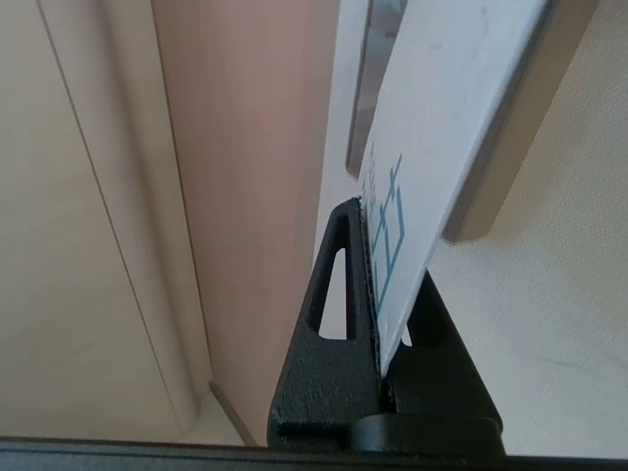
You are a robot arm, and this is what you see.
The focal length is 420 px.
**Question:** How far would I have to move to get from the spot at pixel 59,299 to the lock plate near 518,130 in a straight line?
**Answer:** About 0.562 meters, straight-line.

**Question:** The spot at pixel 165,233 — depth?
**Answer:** Its depth is about 0.622 meters.

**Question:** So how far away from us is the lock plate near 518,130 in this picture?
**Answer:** 0.135 meters, roughly.

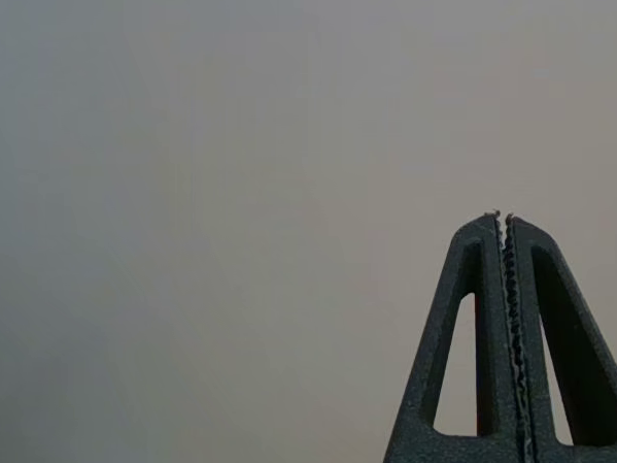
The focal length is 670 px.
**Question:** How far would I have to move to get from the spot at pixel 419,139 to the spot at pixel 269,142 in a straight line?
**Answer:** About 0.115 meters, straight-line.

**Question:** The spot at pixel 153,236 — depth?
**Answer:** Its depth is about 0.594 meters.

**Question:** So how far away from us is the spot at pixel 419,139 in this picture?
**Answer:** 0.498 meters, roughly.

